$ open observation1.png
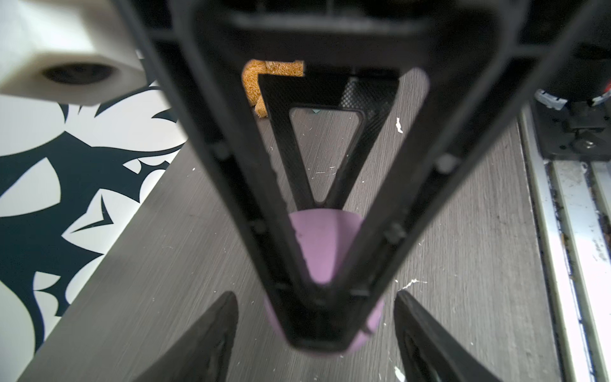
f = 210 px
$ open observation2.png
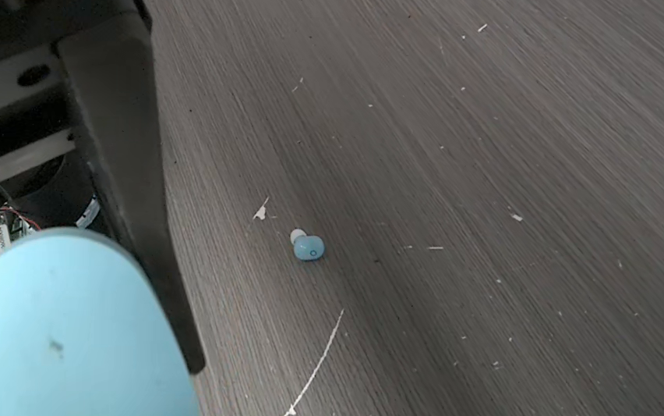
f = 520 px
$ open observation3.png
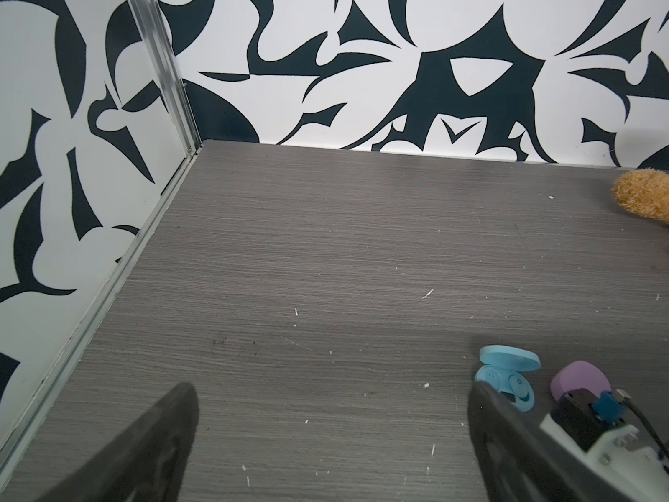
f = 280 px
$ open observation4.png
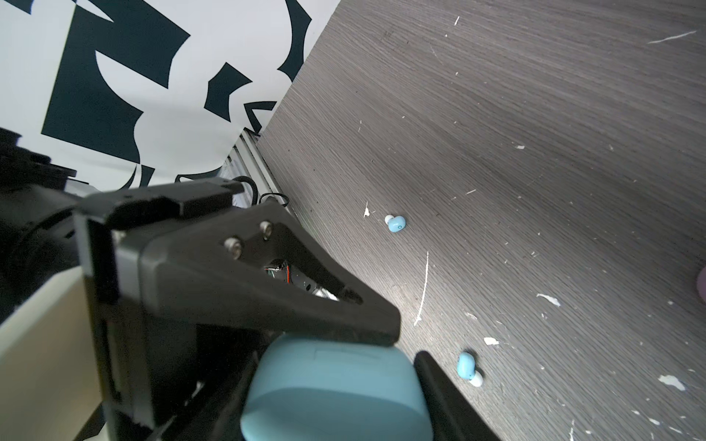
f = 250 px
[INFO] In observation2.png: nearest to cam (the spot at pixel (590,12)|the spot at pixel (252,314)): The spot at pixel (252,314).
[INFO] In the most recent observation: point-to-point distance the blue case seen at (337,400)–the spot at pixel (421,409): 0.025 m.
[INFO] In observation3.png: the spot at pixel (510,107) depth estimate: 0.586 m.
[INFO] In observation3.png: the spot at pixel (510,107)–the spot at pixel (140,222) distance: 0.759 m.
